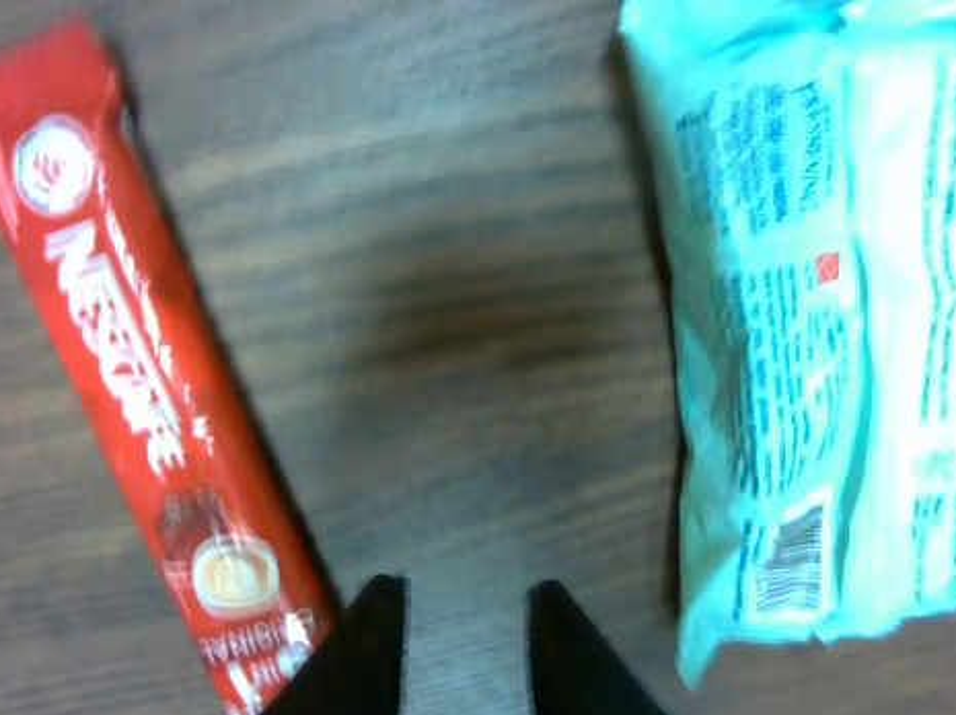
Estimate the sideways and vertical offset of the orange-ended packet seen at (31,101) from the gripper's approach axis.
Move the gripper 0.078 metres to the left and 0.065 metres up.
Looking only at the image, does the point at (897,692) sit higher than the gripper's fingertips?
No.
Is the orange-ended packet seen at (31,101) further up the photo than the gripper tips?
Yes.
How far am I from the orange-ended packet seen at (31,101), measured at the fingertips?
Estimated at 0.115 metres.
